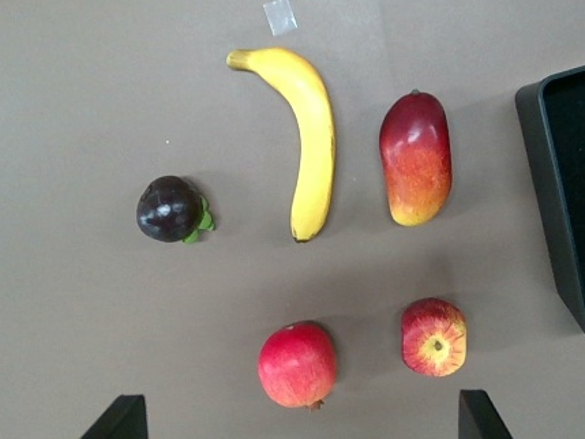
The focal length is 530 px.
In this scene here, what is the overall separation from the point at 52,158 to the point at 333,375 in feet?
1.155

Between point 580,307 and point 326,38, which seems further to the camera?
point 326,38

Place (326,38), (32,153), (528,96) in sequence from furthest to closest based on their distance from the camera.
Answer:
(32,153)
(326,38)
(528,96)

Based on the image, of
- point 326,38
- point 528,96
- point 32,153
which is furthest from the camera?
point 32,153

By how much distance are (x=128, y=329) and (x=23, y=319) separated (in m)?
0.115

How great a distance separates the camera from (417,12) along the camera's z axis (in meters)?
0.473

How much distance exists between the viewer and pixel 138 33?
50.8cm

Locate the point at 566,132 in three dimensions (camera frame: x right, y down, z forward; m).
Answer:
(0.260, -0.082, 0.478)

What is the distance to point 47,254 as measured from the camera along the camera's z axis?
57.2 cm

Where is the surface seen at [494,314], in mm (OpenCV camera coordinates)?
(208, 98, 530)

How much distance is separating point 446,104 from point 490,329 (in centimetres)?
23.6

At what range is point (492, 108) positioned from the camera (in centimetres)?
48.4

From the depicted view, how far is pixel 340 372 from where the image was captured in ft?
1.854

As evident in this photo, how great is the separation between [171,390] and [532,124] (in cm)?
45.8

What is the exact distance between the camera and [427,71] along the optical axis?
0.484 meters

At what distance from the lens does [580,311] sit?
0.436 meters

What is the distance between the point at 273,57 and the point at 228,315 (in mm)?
266

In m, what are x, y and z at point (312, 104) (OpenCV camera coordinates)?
(0.019, -0.103, 0.471)

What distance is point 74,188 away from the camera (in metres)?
0.551

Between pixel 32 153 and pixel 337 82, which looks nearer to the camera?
pixel 337 82

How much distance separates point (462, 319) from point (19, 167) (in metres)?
0.462

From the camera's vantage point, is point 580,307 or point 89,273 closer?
point 580,307

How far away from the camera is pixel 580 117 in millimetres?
473
